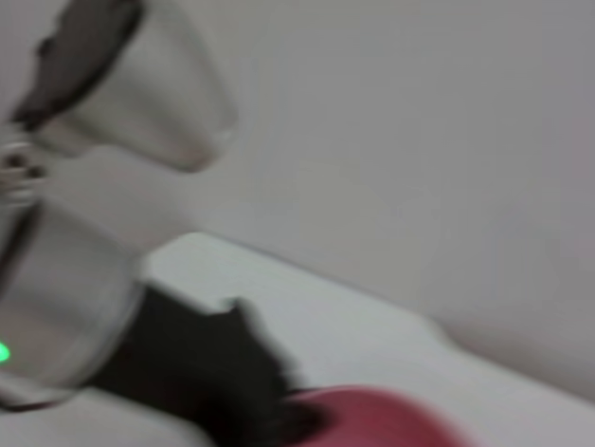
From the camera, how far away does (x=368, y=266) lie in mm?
576

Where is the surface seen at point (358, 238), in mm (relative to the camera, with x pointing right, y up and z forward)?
(60, -15, 565)

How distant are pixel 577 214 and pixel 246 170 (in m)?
0.346

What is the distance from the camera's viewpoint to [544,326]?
0.465m

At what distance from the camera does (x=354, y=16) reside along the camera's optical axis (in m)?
0.450

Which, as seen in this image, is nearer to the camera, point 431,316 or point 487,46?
point 487,46

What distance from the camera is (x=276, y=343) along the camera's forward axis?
0.552 m

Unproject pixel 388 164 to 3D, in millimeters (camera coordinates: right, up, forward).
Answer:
(79, 51, 493)

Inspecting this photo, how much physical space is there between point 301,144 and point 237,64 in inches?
3.97

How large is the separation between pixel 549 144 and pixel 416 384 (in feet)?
0.724

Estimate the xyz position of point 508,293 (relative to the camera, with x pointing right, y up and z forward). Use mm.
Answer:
(174, -58, 474)

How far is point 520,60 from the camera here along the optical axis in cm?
37.6

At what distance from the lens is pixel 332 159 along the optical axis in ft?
1.761

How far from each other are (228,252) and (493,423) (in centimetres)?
38.5

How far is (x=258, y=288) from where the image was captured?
640 millimetres

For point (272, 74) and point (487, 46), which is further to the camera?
point (272, 74)

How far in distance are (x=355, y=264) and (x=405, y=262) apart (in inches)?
2.59

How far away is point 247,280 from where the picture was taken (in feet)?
2.162

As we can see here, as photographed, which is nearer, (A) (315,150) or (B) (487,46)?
(B) (487,46)

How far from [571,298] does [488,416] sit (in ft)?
0.360

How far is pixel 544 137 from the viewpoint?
1.279 ft
